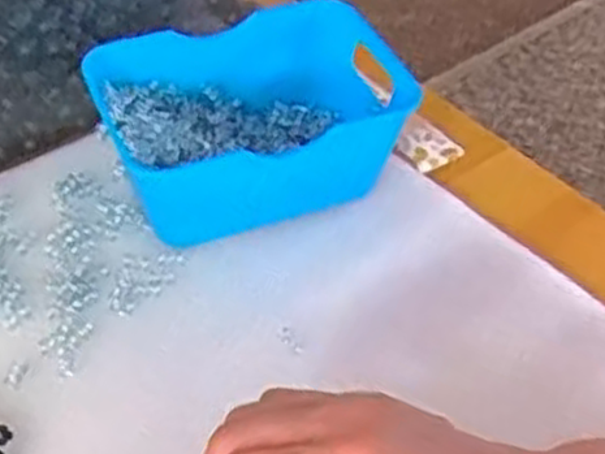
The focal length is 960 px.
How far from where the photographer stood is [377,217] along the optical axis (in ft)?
1.642

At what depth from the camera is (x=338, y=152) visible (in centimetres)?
47.1

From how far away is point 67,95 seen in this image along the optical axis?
21.04 inches

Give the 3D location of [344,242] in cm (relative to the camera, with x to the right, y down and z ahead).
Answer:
(2.1, 0.8, 49.0)

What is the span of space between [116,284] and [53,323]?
3.6cm

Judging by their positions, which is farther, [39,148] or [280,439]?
[39,148]

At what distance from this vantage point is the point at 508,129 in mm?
1401

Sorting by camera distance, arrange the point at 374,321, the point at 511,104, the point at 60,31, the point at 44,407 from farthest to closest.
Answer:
the point at 511,104 > the point at 60,31 > the point at 374,321 > the point at 44,407

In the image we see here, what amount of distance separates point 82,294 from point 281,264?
0.321 ft

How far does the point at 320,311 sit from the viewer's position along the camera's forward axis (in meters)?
0.456

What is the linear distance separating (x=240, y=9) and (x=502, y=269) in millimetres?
257

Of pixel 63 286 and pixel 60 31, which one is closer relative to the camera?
pixel 63 286

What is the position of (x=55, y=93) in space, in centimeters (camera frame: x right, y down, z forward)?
(-13.7, -7.4, 52.9)

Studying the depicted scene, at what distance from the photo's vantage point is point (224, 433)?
0.313 m

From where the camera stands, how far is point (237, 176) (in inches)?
17.77

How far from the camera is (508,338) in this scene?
45.0cm

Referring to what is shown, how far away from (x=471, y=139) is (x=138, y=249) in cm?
21.2

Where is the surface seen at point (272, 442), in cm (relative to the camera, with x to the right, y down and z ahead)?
(-0.9, 6.7, 29.8)

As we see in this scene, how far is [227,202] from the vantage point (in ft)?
1.536

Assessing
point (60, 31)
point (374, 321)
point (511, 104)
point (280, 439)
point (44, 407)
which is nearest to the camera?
point (280, 439)

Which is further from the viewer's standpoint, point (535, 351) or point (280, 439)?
point (535, 351)

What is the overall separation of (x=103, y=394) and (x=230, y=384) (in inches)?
2.22

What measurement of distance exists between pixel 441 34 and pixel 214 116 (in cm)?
110.0
